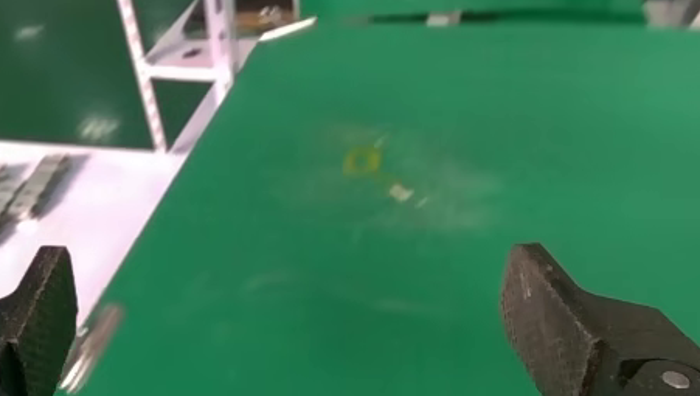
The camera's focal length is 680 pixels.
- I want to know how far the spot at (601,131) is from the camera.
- 0.660 m
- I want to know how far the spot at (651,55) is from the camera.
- 0.777 m
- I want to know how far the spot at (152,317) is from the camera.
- 0.457 m
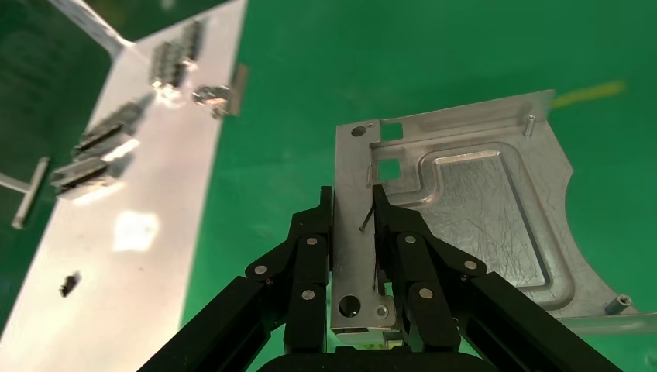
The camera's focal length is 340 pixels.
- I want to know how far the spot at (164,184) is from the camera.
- 0.523 m
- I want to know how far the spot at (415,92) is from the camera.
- 0.299 m
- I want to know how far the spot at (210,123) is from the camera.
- 0.546 m
